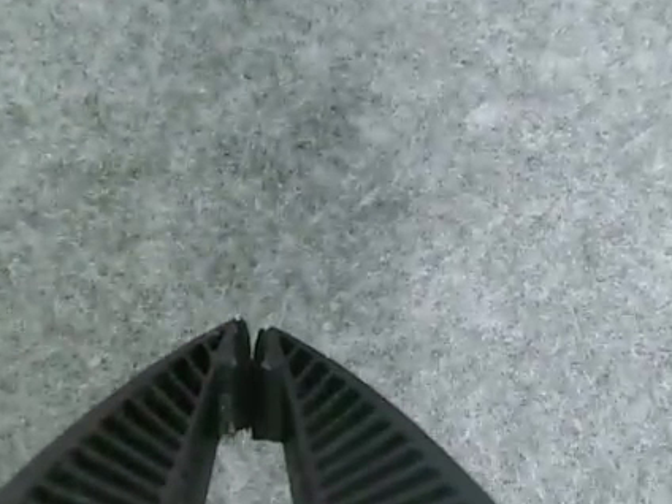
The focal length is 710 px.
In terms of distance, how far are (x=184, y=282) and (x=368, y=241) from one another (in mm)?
46

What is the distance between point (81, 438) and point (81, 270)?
0.076 meters

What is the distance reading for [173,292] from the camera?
16.8 cm

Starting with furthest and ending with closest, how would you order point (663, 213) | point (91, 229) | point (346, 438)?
point (663, 213) → point (91, 229) → point (346, 438)

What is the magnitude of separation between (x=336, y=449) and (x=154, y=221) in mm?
87

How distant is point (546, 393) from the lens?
18.5cm

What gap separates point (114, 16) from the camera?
0.172m

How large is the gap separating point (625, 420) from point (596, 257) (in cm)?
4.2

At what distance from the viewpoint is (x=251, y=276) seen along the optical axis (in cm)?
17.2

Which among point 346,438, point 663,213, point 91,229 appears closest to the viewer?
point 346,438

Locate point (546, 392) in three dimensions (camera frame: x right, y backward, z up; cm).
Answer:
(5.3, -18.5, -3.5)

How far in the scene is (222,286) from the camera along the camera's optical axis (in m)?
0.171

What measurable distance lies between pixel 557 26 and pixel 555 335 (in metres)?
0.083

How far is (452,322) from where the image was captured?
0.595 feet

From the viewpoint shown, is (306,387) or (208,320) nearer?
(306,387)

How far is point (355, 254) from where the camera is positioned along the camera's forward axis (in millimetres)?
178

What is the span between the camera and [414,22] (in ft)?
0.612

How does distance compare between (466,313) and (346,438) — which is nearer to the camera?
(346,438)

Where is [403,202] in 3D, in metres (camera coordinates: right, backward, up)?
(0.017, -0.181, 0.013)

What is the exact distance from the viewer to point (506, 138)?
189mm

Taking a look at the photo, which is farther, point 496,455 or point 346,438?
point 496,455

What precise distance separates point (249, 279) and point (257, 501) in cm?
5.1

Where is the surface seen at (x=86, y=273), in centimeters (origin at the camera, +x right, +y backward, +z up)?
(-5.8, -16.5, -0.5)
